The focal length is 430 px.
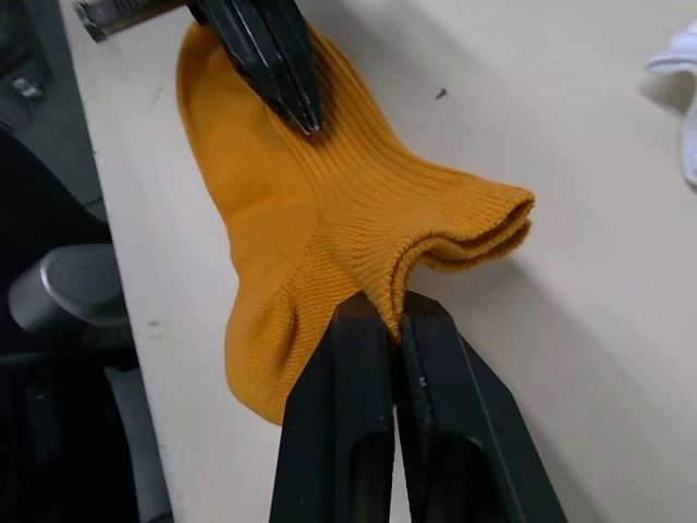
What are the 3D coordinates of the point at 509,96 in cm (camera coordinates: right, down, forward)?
(6.6, -6.8, 17.5)

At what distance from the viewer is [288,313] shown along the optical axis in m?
0.122

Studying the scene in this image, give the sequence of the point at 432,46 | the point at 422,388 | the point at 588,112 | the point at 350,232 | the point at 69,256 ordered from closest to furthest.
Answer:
1. the point at 422,388
2. the point at 350,232
3. the point at 588,112
4. the point at 432,46
5. the point at 69,256

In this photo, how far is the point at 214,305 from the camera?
6.64 inches

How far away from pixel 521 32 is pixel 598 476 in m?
0.175

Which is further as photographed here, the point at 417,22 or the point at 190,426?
the point at 417,22

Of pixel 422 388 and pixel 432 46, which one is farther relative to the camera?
pixel 432 46

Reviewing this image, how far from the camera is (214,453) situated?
147mm

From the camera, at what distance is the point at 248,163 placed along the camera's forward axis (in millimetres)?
177

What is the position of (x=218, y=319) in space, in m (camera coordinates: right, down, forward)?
(-0.051, 0.023, 0.166)

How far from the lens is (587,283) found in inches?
5.53

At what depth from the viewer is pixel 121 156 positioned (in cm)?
21.2

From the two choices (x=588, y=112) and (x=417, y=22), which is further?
(x=417, y=22)

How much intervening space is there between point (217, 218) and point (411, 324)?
132 mm

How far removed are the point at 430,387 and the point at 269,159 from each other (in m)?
0.136

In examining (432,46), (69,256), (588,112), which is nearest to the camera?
(588,112)

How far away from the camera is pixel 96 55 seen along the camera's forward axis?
0.248 metres

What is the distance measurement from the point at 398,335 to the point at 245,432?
9.4 centimetres

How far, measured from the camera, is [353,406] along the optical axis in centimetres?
6.0

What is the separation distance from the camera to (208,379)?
15.8 cm

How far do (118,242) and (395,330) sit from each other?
0.163 metres

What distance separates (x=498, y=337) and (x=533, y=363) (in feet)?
0.043

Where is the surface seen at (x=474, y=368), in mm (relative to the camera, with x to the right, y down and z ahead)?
(20, 17, 68)
